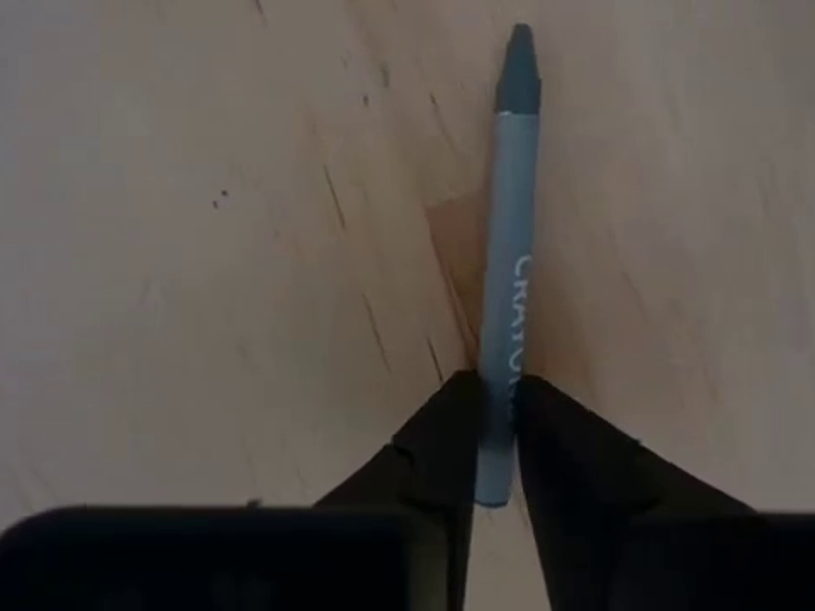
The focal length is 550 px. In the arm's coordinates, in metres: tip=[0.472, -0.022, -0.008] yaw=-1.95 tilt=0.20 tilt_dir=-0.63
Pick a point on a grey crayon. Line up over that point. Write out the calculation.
Grey crayon: pixel (508, 270)
Going straight down, the gripper lands at: (506, 403)
Error right in the image ≈ -0.001 m
Error up in the image ≈ 0.027 m
Image right, in the arm's axes = (cos(yaw), sin(yaw)) = (cos(-1.95), sin(-1.95)) = (-0.370, -0.929)
Image up, in the arm's axes = (-sin(yaw), cos(yaw)) = (0.929, -0.370)
Move = error right × image right + error up × image up = -0.001 × (-0.370, -0.929) + 0.027 × (0.929, -0.370) = (0.025, -0.009) m
Target = tip + move = (0.472, -0.022) + (0.025, -0.009) = (0.497, -0.031) m
Distance to move = √(0.025² + (-0.009)²) = 0.027 m
Already lined up (within 0.02 m)? 0.027 ≥ 0.02, so no
